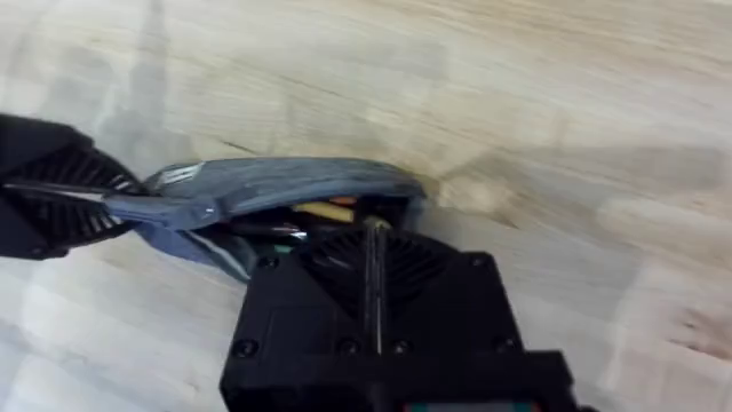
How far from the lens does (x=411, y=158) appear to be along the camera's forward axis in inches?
12.71

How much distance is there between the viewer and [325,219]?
11.29 inches

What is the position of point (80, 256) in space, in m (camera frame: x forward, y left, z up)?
(0.388, 0.270, -0.053)

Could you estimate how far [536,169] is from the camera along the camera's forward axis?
0.304m

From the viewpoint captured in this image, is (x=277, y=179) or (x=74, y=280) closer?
(x=277, y=179)

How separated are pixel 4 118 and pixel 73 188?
6.0 cm

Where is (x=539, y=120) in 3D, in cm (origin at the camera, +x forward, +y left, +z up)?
(30.3, -12.2, 5.8)

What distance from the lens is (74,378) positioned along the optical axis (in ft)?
1.282

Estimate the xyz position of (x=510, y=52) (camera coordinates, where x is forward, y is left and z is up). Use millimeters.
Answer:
(307, -102, 109)

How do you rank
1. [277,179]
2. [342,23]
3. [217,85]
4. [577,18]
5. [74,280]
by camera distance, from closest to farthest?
[277,179] → [577,18] → [342,23] → [217,85] → [74,280]

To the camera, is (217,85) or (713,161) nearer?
(713,161)

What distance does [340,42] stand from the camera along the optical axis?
335 mm

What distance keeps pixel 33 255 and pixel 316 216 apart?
0.173 meters

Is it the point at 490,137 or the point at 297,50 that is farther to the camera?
the point at 297,50

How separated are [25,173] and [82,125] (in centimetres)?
15.8

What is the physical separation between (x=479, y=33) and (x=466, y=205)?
0.422ft

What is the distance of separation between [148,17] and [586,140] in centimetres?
37.9

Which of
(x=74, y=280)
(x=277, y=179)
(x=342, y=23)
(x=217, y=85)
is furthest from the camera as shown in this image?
(x=74, y=280)

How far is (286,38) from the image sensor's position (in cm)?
34.4

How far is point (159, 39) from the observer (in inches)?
14.56

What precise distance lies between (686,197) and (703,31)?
11.2 cm

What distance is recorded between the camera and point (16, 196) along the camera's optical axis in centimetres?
24.9

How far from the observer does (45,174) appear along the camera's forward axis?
0.844 feet
